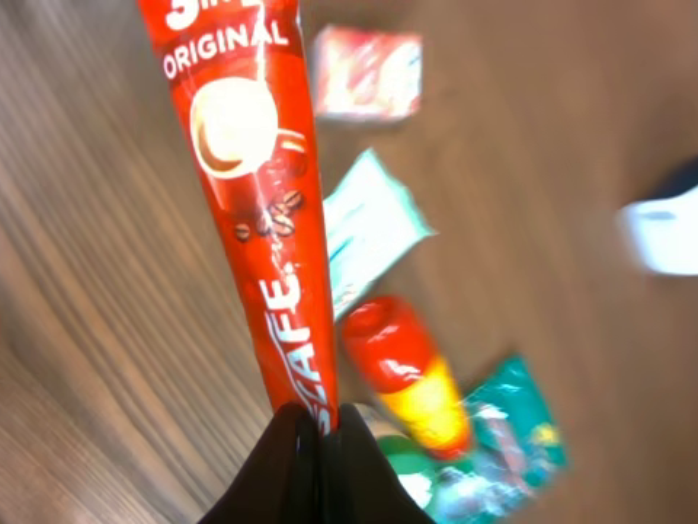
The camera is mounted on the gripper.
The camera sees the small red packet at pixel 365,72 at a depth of 12.9 in.
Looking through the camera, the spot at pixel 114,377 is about 12.0 in away.
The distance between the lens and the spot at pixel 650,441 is 21.8 in.
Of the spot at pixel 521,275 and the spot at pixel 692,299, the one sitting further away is the spot at pixel 692,299.
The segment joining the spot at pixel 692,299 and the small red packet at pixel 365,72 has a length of 18.5 in.
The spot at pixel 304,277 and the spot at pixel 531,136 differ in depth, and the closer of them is the spot at pixel 304,277.
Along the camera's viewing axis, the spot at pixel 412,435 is 14.6 in out.
